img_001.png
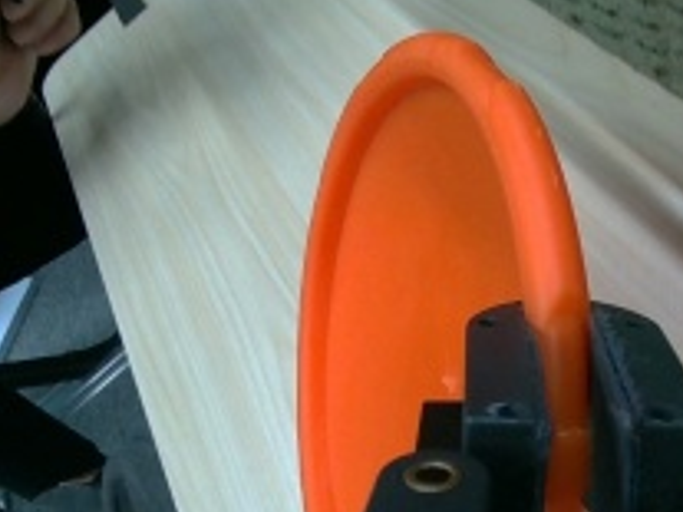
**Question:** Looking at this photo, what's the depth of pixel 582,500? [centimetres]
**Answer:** 8.6

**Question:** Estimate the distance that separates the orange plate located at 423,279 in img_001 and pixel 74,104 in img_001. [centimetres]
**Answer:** 39.8

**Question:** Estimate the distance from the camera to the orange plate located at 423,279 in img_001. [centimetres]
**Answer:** 20.2

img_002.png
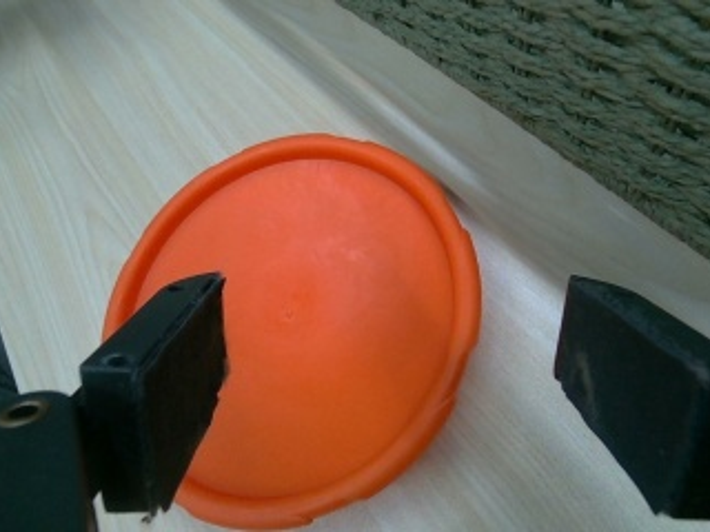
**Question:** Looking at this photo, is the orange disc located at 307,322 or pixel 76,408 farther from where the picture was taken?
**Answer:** orange disc located at 307,322

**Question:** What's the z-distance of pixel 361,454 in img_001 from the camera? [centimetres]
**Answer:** 22.4

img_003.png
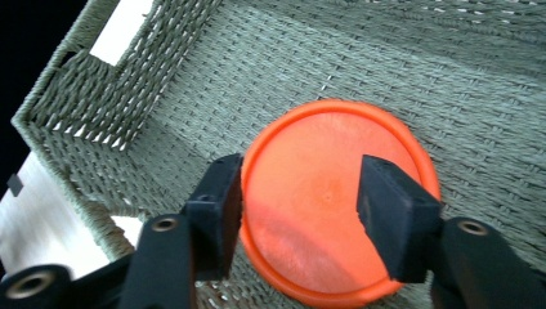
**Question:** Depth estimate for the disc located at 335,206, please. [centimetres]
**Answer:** 20.3

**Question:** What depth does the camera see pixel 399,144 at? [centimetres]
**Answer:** 19.3

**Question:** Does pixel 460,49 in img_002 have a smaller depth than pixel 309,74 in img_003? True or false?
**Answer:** True.

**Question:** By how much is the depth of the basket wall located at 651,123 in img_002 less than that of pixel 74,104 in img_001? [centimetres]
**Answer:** 39.1

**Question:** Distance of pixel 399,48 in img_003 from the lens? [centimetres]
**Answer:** 22.7

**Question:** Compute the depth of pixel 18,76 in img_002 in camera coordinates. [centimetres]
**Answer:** 33.4

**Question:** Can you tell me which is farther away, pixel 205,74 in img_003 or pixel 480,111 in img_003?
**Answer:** pixel 205,74 in img_003

